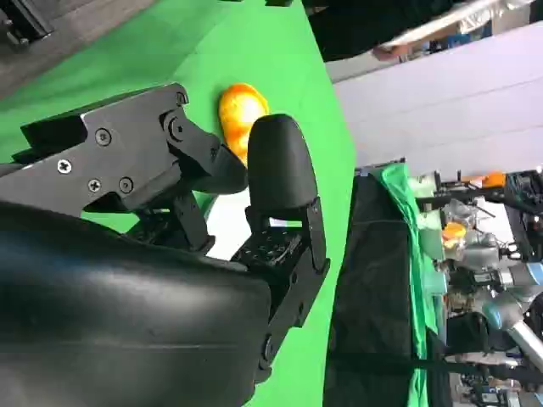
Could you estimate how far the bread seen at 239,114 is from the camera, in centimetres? about 37.4 centimetres
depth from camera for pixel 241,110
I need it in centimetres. about 37.5 centimetres
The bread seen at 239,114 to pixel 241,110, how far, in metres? about 0.005 metres
